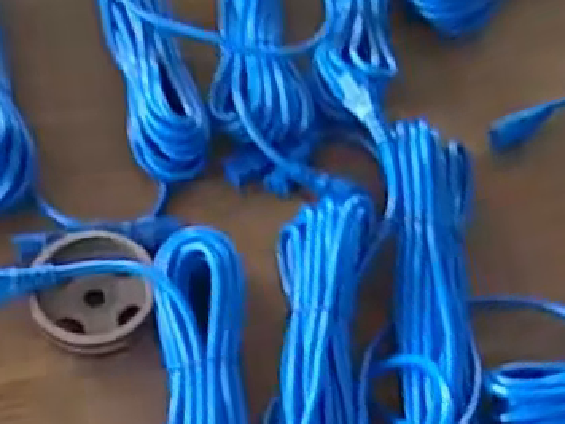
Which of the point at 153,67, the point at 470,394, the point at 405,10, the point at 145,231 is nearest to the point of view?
the point at 470,394

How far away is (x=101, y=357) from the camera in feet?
2.117

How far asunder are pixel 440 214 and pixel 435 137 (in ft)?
0.212

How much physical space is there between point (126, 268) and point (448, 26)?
1.228 ft

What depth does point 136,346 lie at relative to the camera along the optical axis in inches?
25.66

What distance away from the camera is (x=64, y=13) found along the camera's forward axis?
0.941 meters

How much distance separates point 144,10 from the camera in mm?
778

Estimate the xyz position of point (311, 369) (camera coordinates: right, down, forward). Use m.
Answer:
(0.018, 0.102, 0.599)

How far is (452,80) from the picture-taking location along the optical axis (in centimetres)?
87.3

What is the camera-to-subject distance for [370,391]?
602mm

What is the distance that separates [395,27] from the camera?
2.847 ft

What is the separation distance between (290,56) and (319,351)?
276mm

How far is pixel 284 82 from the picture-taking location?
29.39 inches

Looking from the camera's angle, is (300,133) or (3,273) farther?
(300,133)

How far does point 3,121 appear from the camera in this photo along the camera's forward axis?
691mm

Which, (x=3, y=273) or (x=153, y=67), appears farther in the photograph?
(x=153, y=67)

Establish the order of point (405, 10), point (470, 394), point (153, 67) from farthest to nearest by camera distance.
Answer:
point (405, 10), point (153, 67), point (470, 394)

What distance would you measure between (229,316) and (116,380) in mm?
97

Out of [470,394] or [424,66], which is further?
[424,66]

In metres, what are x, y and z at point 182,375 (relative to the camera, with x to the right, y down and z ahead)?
(-0.065, 0.105, 0.592)

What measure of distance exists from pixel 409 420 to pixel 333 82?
27.9 cm

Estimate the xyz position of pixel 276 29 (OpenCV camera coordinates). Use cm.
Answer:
(-0.6, -15.4, 78.2)

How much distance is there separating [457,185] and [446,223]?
0.046 meters
